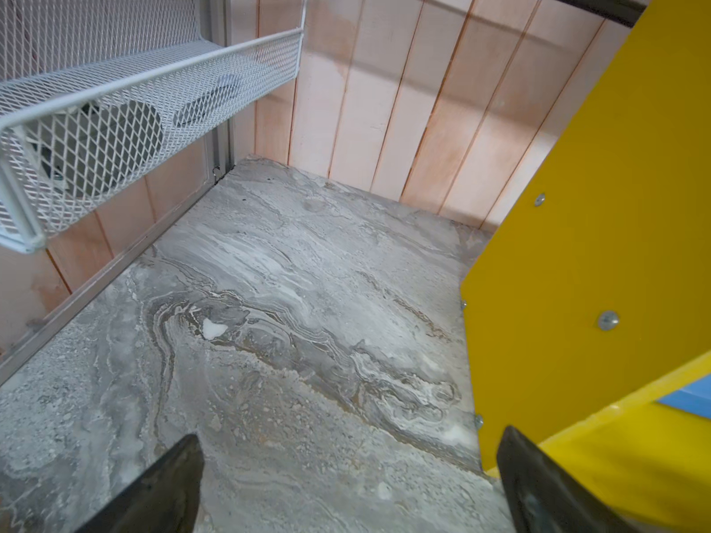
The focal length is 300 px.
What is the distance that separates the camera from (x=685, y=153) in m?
0.152

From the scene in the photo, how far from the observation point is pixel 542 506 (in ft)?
0.251

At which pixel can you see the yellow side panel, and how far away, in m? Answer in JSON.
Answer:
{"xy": [624, 207], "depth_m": 0.176}

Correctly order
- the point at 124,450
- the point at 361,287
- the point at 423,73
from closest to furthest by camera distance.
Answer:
the point at 124,450 < the point at 361,287 < the point at 423,73

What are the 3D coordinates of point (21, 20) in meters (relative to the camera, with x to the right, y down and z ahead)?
(-0.212, -0.146, 0.189)

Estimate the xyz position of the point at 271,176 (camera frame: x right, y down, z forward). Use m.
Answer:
(-0.124, -0.123, 0.440)

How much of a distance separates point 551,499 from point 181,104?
251 millimetres

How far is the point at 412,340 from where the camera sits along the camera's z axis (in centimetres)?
29.6

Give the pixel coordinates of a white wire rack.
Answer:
(116, 114)

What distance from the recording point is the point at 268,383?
23.3cm

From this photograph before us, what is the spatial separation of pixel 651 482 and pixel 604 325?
189 mm

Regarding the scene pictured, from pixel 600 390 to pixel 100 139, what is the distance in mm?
277

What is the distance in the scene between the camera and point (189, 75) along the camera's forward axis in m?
0.191

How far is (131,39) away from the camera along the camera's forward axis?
265 millimetres

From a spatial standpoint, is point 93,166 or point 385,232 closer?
point 93,166

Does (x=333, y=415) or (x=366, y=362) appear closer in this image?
(x=333, y=415)

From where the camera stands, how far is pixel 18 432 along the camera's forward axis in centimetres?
17.6

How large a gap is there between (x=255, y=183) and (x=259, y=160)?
0.211 feet

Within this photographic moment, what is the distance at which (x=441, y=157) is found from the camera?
1.420 ft
